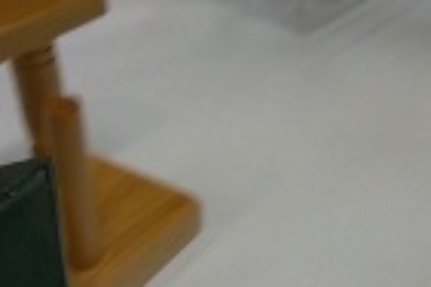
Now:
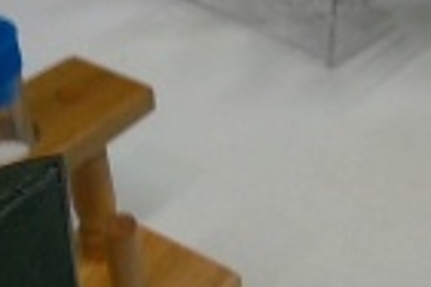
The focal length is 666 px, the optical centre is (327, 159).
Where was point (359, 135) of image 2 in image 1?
[328, 90]
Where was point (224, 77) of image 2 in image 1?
[192, 41]
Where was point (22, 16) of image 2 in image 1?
out of view
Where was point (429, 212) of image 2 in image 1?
[398, 155]
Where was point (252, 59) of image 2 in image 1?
[221, 26]
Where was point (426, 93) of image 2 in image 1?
[396, 55]
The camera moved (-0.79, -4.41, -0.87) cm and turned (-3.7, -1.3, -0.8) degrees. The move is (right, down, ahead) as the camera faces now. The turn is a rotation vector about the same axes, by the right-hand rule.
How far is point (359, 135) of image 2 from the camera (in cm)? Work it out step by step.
Same point in image 1: (328, 90)
Lens distortion: small
Corrected for the turn = (328, 90) rotated by (3.7, 1.3, 0.8) degrees = (344, 46)
Disparity in y = 46 − 135 = -89 px
Pixels from centre = 46 − 159 = -113 px
Depth = (focal length × move down − pixels from centre × move ahead) ÷ disparity = (666 × (-4.41) − (-113) × (-0.87)) ÷ (-89) = (-2937.06 − 98.31) ÷ (-89) = -3035.37 ÷ (-89) = 34.1 cm
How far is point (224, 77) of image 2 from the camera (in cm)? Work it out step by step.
Same point in image 1: (192, 41)
Lens distortion: small
Corrected for the turn = (192, 41) rotated by (3.7, 1.3, 0.8) degrees = (208, -5)
Disparity in y = -5 − 77 = -82 px
Pixels from centre = -5 − 159 = -164 px
Depth = (focal length × move down − pixels from centre × move ahead) ÷ disparity = (666 × (-4.41) − (-164) × (-0.87)) ÷ (-82) = (-2937.06 − 142.68) ÷ (-82) = -3079.74 ÷ (-82) = 37.6 cm
